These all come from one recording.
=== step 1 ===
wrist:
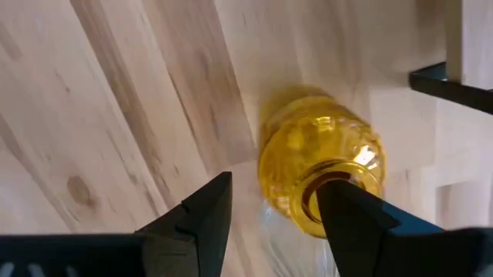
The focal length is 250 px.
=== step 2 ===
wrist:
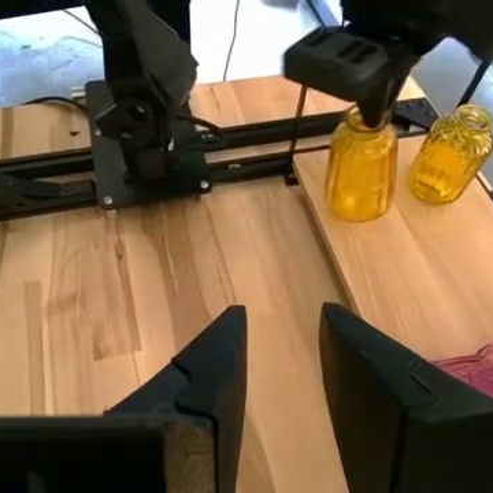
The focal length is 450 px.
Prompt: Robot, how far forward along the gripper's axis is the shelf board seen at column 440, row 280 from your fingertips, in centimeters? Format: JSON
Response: {"result_cm": 29.2}

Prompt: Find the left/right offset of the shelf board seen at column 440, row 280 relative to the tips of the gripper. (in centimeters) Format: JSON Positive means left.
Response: {"left_cm": -17.9}

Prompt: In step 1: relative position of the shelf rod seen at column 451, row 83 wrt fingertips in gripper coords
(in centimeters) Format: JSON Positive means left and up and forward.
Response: {"left_cm": -9.8, "up_cm": 3.6, "forward_cm": 4.1}

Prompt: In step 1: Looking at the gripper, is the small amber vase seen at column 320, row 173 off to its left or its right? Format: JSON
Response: {"result": "right"}

